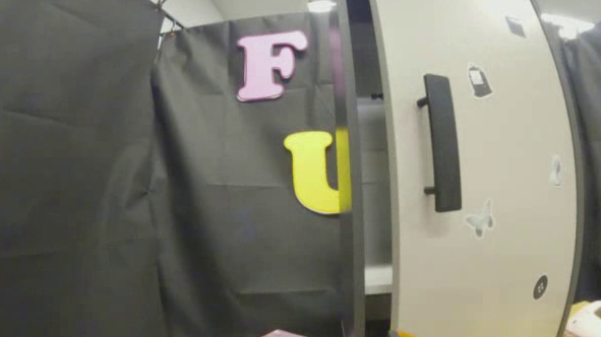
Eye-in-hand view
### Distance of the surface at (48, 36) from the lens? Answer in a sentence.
The distance between the lens and the surface at (48, 36) is 66.9 cm.

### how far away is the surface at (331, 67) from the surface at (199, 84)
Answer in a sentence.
A straight line from the surface at (199, 84) to the surface at (331, 67) would be 51.9 cm long.

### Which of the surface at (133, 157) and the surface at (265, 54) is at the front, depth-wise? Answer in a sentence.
The surface at (133, 157) and the surface at (265, 54) differ in depth, and the closer of them is the surface at (133, 157).

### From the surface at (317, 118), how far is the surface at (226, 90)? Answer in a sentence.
The distance of the surface at (317, 118) from the surface at (226, 90) is about 37.6 cm.

